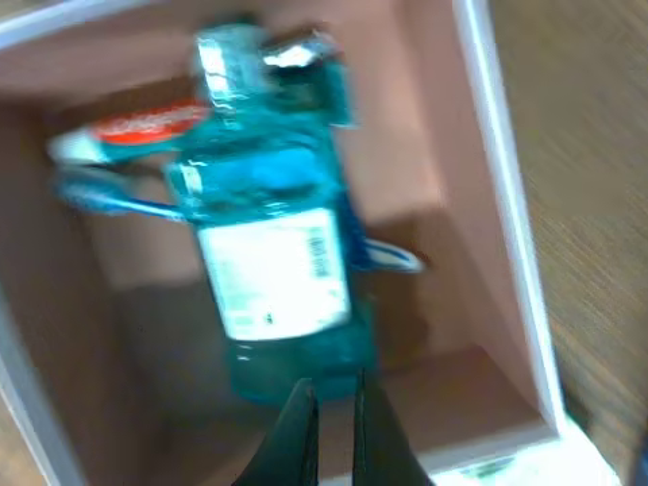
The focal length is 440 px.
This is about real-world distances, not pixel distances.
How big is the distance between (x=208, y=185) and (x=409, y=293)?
0.411 feet

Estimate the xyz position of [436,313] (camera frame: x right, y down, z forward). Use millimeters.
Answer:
(64, 40, 249)

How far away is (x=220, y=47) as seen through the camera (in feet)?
0.588

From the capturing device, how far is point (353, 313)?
0.207m

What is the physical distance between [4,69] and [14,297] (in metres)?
0.087

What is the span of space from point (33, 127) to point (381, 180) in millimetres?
175

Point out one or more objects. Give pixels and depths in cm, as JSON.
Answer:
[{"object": "toothbrush", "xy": [107, 196], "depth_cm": 21.3}, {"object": "tube", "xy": [141, 128], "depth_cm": 20.1}, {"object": "teal bottle", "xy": [276, 257], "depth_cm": 19.4}]

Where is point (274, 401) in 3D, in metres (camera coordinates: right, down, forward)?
(-0.024, 0.078, 0.214)

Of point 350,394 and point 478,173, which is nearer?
point 478,173

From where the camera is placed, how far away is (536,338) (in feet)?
0.540

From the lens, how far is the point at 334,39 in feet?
0.715

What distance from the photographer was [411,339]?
0.251 meters

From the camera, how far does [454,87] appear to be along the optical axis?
18.0 cm

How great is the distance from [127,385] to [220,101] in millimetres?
154

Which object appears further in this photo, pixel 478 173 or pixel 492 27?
pixel 492 27

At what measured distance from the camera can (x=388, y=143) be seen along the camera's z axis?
9.00 inches

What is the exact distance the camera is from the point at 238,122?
0.185 metres
